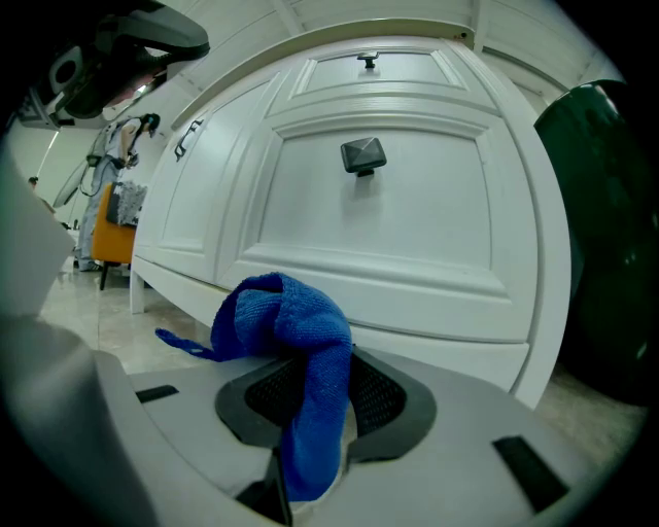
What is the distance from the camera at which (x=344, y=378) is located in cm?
8.5

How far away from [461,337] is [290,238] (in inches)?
6.04

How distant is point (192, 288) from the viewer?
16.8 centimetres

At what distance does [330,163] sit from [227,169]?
0.150 m

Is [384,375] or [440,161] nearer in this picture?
[384,375]

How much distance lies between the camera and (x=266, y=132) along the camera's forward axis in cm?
14.8

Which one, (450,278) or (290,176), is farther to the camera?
(290,176)

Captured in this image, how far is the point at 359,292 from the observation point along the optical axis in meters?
0.106

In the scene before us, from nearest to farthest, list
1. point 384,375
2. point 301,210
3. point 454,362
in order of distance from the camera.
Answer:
point 384,375 < point 454,362 < point 301,210

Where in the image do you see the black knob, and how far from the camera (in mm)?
[363,156], 96 mm

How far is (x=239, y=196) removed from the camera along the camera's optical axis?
147 millimetres

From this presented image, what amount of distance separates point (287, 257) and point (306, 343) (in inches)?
2.81

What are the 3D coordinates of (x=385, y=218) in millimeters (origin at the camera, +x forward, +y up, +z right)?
(110, 38, 42)

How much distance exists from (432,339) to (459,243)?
0.070 m

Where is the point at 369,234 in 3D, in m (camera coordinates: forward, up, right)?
(0.113, 0.026, 0.029)

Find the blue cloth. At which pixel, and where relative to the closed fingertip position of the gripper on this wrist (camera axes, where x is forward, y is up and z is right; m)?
(292, 340), offset (-0.027, 0.014, -0.013)

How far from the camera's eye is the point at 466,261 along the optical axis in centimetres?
8.9

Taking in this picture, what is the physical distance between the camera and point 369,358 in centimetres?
8.0

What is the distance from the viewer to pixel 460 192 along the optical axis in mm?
92
